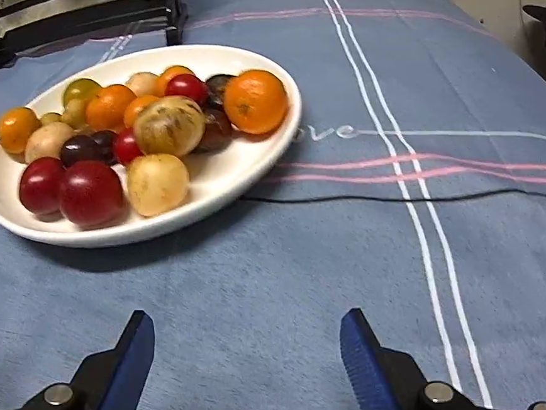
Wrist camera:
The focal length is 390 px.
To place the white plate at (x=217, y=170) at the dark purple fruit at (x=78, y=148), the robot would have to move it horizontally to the left in the image.
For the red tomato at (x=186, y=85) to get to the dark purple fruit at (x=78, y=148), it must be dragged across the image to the left.
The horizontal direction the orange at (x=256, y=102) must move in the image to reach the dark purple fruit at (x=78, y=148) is left.
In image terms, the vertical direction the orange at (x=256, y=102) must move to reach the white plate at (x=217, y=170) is down.
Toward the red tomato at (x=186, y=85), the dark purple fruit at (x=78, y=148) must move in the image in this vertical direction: up.
